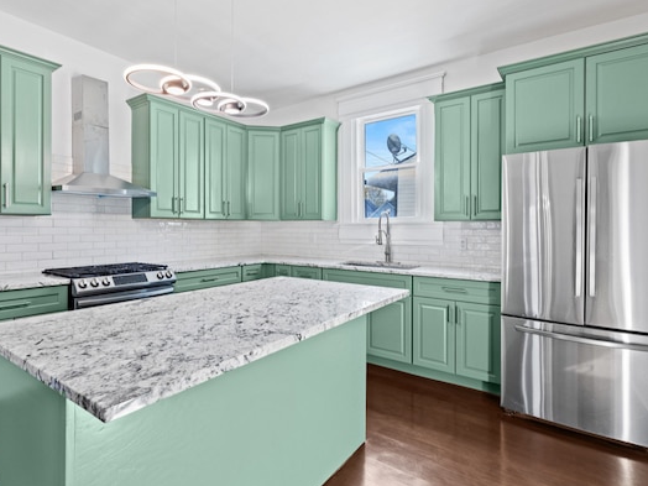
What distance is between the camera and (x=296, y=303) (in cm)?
173

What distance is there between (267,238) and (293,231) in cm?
43

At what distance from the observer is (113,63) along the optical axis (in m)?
3.44

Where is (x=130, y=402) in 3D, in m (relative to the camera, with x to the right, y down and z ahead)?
(-0.39, 0.32, 0.77)

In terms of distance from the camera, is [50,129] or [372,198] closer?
[50,129]

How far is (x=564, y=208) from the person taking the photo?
8.18ft

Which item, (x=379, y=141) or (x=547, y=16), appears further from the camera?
(x=379, y=141)

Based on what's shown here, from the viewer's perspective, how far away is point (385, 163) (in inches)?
164

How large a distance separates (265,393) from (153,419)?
46cm

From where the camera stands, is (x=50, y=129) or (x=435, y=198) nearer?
(x=50, y=129)

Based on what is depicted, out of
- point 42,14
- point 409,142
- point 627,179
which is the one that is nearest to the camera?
point 627,179

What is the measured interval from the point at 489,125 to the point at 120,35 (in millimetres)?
3099

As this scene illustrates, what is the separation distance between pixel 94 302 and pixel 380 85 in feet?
11.0

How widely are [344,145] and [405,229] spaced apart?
1.20 meters

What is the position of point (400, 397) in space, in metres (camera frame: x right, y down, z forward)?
(0.56, 1.15, 2.96)

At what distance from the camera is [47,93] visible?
8.75 ft

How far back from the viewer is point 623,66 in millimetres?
2532

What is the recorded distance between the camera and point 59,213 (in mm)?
3060

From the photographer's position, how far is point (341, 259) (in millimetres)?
4371

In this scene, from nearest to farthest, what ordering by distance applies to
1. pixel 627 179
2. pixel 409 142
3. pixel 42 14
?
1. pixel 627 179
2. pixel 42 14
3. pixel 409 142

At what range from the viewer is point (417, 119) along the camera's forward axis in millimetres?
3924

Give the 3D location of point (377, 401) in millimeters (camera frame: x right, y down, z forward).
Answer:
(384, 1150, 2867)

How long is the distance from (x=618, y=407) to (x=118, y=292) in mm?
3239
